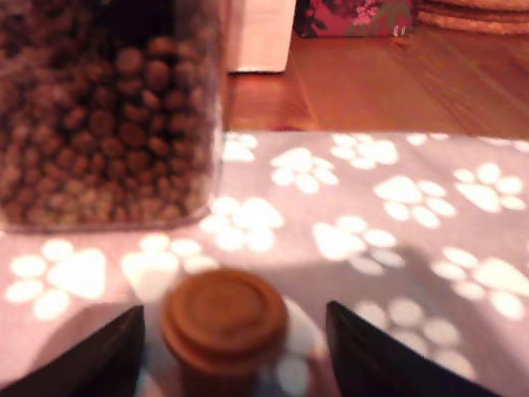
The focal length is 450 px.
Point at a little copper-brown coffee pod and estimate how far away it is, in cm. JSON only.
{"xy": [224, 321], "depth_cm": 10.4}
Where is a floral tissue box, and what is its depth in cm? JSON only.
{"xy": [340, 3], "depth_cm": 34.6}
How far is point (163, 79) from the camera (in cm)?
13.9
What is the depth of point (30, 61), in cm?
13.0
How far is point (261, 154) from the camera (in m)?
0.219
